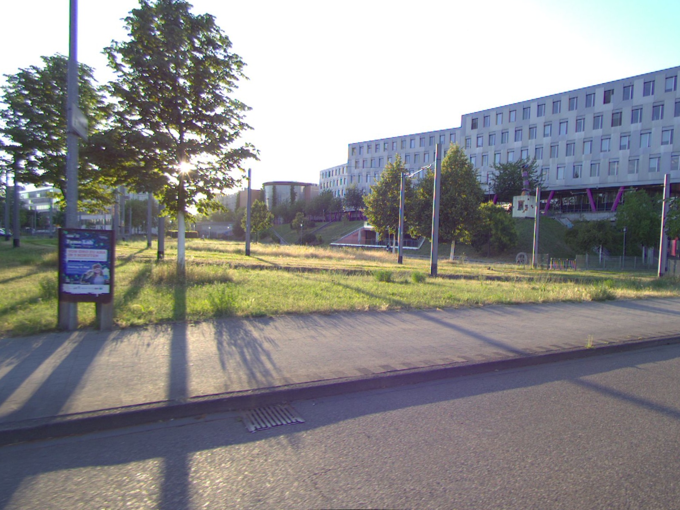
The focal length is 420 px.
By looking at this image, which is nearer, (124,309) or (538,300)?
(124,309)

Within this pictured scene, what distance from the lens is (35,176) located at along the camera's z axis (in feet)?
55.6

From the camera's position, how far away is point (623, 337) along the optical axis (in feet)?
23.9

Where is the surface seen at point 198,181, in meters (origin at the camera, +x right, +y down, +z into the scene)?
(-3.96, -1.98, 11.95)

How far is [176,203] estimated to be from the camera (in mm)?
12576

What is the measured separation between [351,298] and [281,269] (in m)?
9.88

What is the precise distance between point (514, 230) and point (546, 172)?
102ft

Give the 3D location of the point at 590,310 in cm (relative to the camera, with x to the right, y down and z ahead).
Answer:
(621, 131, 1006)

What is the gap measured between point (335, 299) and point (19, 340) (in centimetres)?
570

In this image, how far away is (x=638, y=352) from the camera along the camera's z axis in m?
6.72

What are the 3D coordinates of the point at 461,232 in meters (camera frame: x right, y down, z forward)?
(11.10, -1.99, 37.68)

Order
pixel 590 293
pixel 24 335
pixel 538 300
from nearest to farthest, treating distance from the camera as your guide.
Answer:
1. pixel 24 335
2. pixel 538 300
3. pixel 590 293

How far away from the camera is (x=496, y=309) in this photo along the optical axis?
9.56m

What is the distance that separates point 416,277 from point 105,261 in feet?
39.3

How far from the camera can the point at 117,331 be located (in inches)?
246

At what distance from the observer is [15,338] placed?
582 centimetres

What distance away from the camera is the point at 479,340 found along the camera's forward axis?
6.70m

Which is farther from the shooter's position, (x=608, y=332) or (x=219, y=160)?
(x=219, y=160)

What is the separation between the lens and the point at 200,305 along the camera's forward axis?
841 cm

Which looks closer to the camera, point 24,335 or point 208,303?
point 24,335

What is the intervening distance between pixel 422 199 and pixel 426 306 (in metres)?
31.0

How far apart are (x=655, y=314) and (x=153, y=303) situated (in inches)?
455

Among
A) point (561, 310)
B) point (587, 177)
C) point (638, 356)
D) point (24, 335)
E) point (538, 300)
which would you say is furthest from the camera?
point (587, 177)
